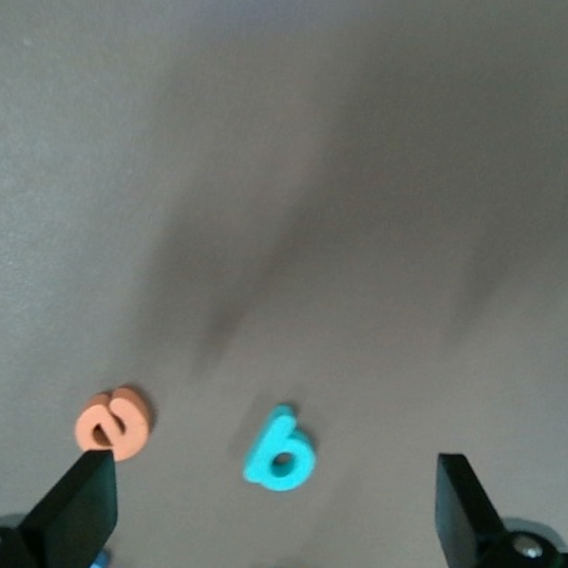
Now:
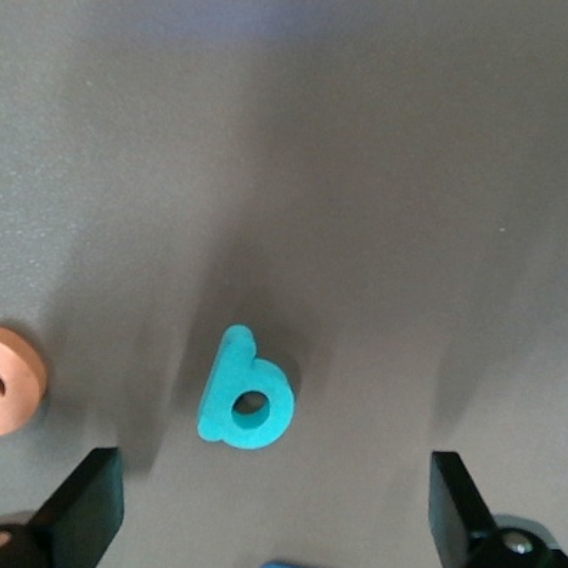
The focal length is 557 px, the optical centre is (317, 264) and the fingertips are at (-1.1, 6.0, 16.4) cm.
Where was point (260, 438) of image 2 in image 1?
[286, 484]
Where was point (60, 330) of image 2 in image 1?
[165, 393]
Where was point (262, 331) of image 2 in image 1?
[299, 411]
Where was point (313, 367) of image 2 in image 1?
[330, 439]
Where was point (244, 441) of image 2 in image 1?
[274, 484]
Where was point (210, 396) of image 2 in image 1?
[257, 452]
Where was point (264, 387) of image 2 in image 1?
[294, 450]
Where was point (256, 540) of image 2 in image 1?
[267, 554]
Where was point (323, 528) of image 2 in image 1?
[316, 551]
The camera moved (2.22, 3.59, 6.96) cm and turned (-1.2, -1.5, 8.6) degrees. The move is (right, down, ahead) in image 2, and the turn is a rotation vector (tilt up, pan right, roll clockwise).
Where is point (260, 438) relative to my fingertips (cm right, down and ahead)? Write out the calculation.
Match in image 1: (286, 484)
Lens distortion: small
Without the rotation = (286, 484) rotated by (1.2, 1.5, -8.6) degrees = (333, 472)
Disparity in x = 333 - 260 = 73 px
Pixels from centre = 333 - 317 = 16 px
Depth = (focal length * move right - pixels from centre * move ahead) / disparity = (557 * 2.22 - 16 * 6.96) / 73 = (1236.54 - 111.36) / 73 = 1125.18 / 73 = 15.4 cm
Right of the camera = (x - centre x) * depth / focal length = (260 - 317) * 15.4 / 557 = -1.6 cm
Down from the camera = (y - centre y) * depth / focal length = (438 - 264) * 15.4 / 557 = 4.8 cm
From the fingertips = (right, down, depth) - fingertips = (-1.6, 4.8, 15.4) - (-1.1, 6.0, 16.4) = (-0.5, -1.2, -1.0) cm
Between the fingers? maybe
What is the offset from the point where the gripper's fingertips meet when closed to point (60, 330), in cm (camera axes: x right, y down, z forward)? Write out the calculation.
Match in image 1: (165, 393)
Lens distortion: small
Without the rotation = (165, 393) rotated by (1.2, 1.5, -8.6) degrees = (201, 400)
Disparity in x = 201 - 60 = 141 px
Pixels from centre = 201 - 317 = -116 px
Depth = (focal length * move right - pixels from centre * move ahead) / disparity = (557 * 2.22 - (-116) * 6.96) / 141 = (1236.54 - (-807.36)) / 141 = 2043.9 / 141 = 14.5 cm
Right of the camera = (x - centre x) * depth / focal length = (60 - 317) * 14.5 / 557 = -6.7 cm
Down from the camera = (y - centre y) * depth / focal length = (330 - 264) * 14.5 / 557 = 1.7 cm
From the fingertips = (right, down, depth) - fingertips = (-6.7, 1.7, 14.5) - (-1.1, 6.0, 16.4) = (-5.6, -4.3, -1.9) cm
Between the fingers? no
